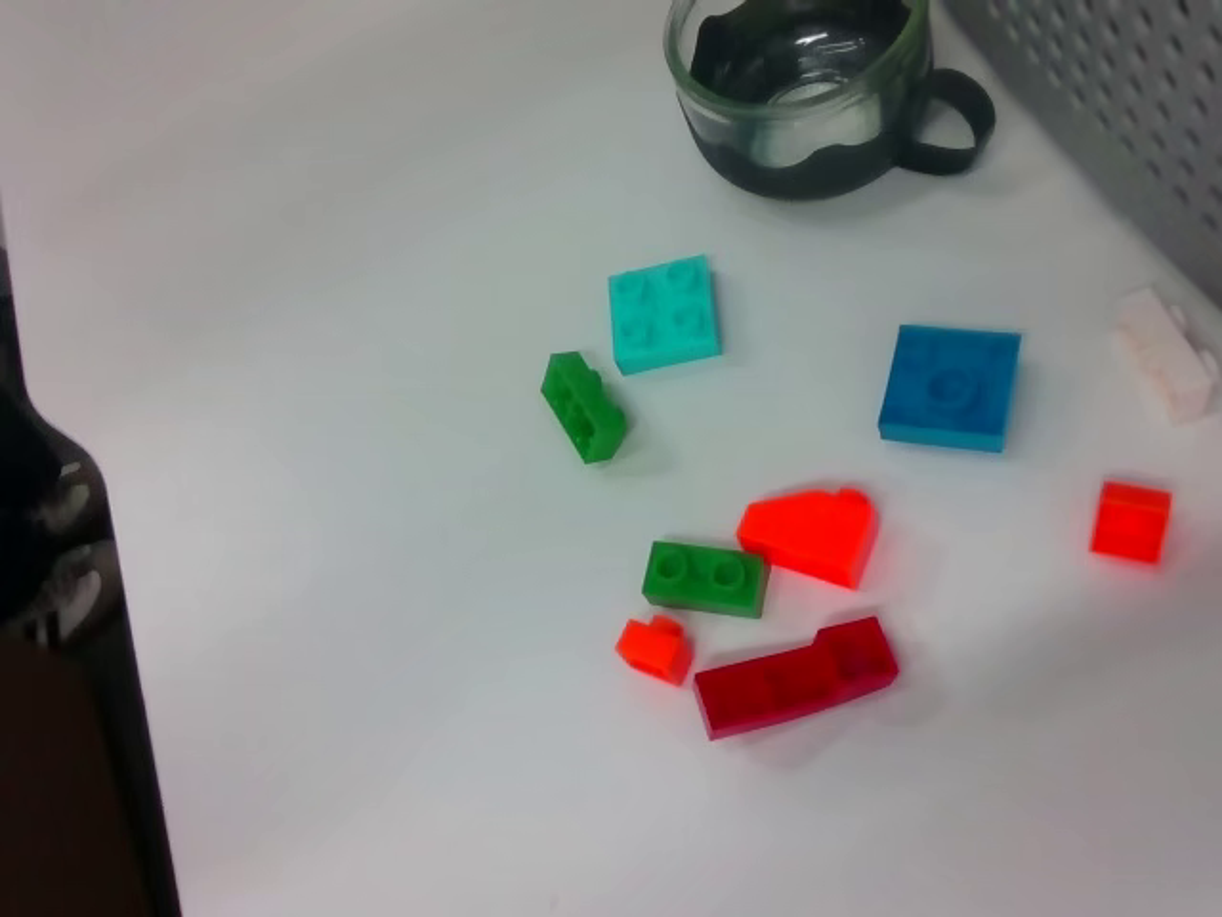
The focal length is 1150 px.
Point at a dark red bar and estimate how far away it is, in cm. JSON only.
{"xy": [797, 677], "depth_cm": 28.8}
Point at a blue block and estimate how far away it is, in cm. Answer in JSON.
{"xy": [949, 388], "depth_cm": 31.0}
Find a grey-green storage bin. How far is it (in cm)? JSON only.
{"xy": [1127, 98], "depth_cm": 28.2}
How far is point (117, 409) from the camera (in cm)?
41.4
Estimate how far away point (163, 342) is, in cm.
42.1
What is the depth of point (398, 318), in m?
0.393
